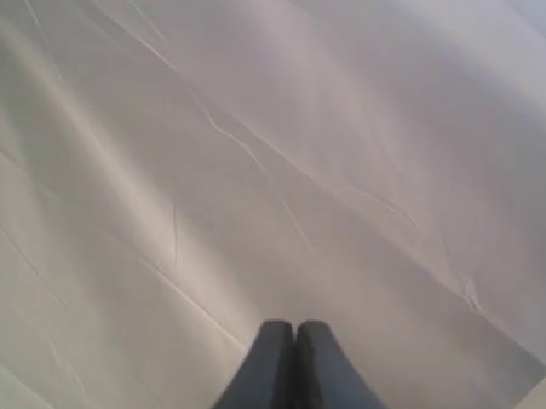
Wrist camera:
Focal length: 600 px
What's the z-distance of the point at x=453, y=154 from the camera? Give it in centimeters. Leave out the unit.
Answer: 74.4
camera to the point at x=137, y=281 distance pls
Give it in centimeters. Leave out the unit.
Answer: 83.1
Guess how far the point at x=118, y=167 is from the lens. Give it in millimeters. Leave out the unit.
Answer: 826
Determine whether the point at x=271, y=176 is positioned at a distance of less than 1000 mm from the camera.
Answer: Yes
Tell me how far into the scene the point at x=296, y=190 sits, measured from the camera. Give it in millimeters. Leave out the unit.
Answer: 792
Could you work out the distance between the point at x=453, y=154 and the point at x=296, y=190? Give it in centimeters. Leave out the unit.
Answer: 20.5
